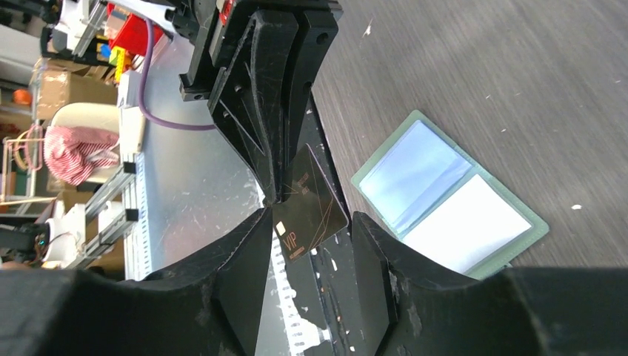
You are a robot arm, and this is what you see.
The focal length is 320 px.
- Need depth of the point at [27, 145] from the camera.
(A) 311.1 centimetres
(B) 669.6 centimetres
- A
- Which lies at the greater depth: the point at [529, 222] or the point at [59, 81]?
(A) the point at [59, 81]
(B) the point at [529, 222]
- A
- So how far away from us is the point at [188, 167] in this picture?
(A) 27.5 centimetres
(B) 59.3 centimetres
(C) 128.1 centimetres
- B
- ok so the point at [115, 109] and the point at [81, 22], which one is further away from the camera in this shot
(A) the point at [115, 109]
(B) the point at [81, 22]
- A
